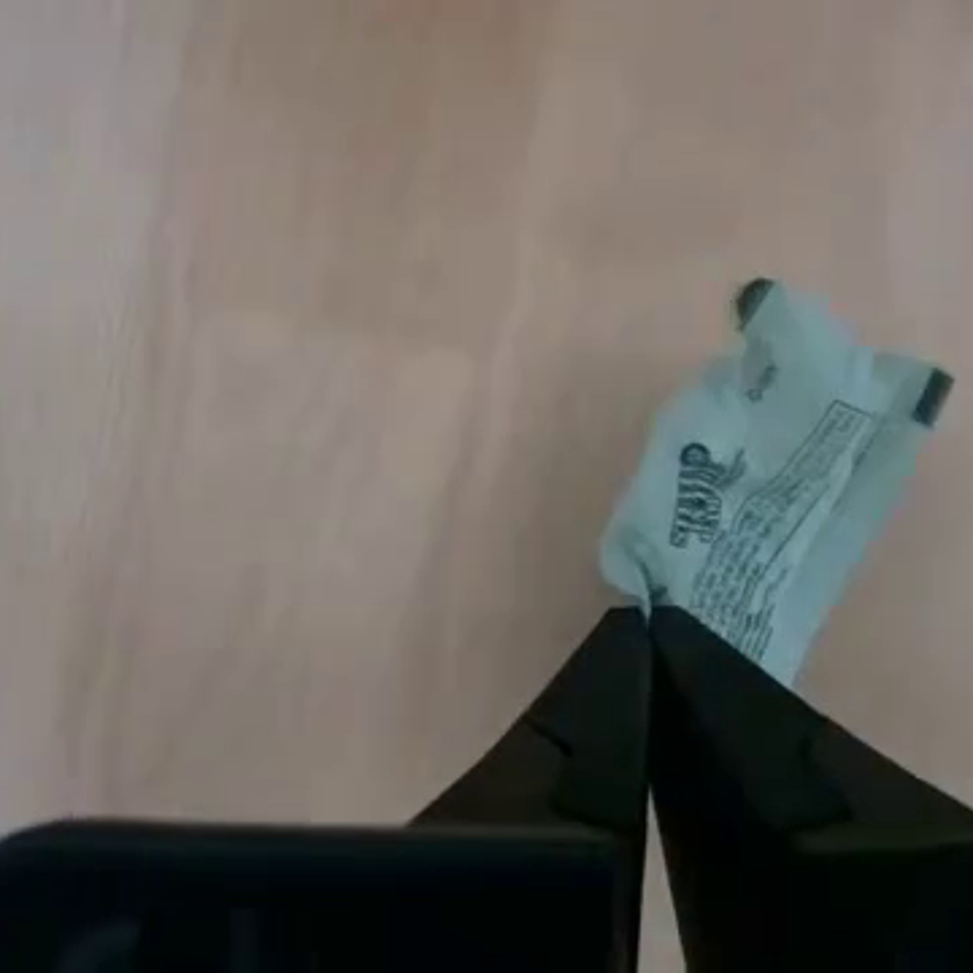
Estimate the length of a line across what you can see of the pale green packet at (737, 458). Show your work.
True span ≈ 3.3 cm
Edge pixels: (657, 415), (873, 533)
Span in pixels = sqrt((873 - 657)^2 + (533 - 415)^2) = 246 px
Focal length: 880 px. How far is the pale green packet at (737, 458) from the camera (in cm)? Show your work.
Distance from the camera = focal length * true span / span in pixels = 880 * 3.3 / 246 = 11.8 cm
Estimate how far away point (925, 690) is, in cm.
12.1
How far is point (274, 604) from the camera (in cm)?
11.7
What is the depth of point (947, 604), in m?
0.121
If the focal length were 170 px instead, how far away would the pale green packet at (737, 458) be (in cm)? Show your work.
Distance from the camera = focal length * true span / span in pixels = 170 * 3.3 / 246 = 2.3 cm
